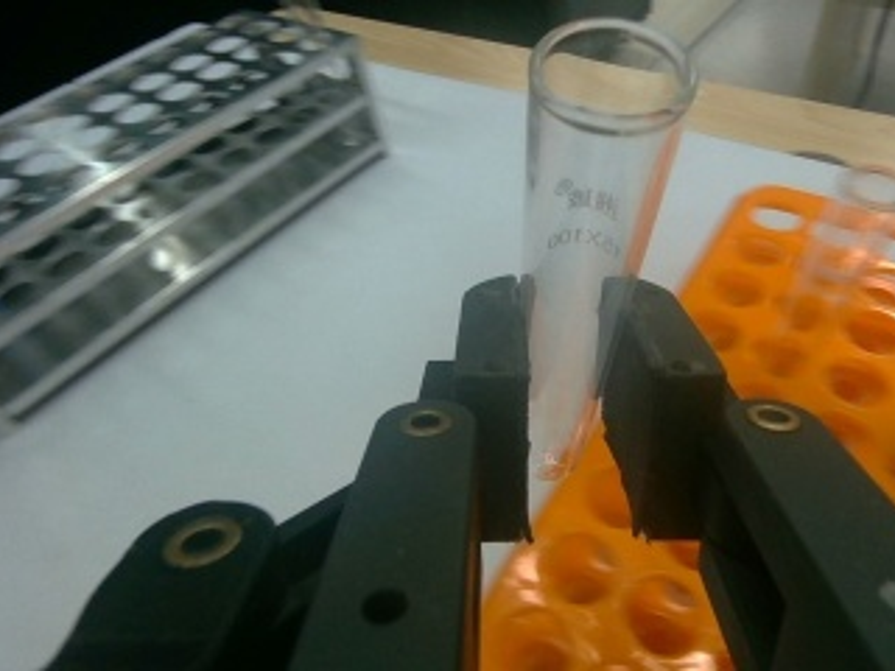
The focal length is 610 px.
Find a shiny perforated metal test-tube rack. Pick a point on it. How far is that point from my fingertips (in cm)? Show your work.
Where the fingertips would meet: at (567, 370), depth ≈ 11.2 cm
Shiny perforated metal test-tube rack: at (102, 197), depth ≈ 25.3 cm
Forward = object depth - fingertip depth = 25.3 - 11.2 = 14.1 cm
Right of the fingertips ≈ -18.4 cm
Down from the fingertips ≈ -6.4 cm
Straight-line distance = sqrt(forward^2 + right^2 + down^2) = sqrt(14.1^2 + (-18.4)^2 + (-6.4)^2) = 24.0 cm
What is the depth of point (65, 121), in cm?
28.7
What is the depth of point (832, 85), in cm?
144.4
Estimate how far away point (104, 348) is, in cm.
27.7
